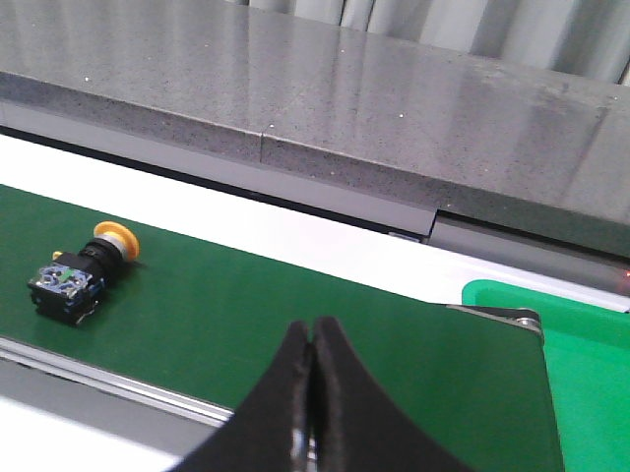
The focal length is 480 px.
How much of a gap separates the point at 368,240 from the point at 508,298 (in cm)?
16.7

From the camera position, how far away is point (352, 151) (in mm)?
563

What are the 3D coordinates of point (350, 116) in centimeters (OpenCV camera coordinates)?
(5.3, -14.6, 65.4)

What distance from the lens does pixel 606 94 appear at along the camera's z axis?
93.6 cm

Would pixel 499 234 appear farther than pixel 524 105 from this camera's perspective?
No

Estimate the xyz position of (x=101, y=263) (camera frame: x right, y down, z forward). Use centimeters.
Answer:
(-15.4, 2.8, 35.8)

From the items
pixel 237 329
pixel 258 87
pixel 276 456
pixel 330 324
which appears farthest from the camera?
pixel 258 87

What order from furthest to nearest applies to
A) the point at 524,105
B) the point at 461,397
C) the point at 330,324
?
the point at 524,105
the point at 461,397
the point at 330,324

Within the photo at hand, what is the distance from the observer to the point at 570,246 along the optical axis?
0.559 m

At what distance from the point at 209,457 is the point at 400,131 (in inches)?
23.81

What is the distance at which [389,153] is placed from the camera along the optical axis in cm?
57.3

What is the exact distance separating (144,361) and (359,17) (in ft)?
3.082

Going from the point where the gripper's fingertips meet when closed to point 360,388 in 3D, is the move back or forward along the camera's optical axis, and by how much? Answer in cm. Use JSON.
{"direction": "back", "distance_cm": 3.8}

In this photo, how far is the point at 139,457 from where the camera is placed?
33.3 cm

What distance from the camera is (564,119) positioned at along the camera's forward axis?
0.776 metres

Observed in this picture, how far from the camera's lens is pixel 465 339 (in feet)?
1.229

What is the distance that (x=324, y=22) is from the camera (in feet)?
3.524

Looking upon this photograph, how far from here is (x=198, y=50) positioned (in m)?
0.773

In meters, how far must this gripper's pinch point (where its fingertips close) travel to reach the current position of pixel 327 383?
0.034

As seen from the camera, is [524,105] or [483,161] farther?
[524,105]

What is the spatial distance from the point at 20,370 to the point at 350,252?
335mm

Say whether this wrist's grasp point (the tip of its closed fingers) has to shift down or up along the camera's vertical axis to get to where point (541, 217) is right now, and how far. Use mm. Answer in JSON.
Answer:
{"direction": "up", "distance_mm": 39}

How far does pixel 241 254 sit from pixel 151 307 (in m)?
0.093

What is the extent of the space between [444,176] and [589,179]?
0.639ft

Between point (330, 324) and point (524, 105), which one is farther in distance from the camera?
point (524, 105)

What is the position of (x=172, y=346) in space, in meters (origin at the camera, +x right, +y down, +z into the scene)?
(-0.094, 0.083, 0.330)

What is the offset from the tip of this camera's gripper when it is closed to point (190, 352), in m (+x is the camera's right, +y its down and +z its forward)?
(-0.085, 0.055, 0.212)
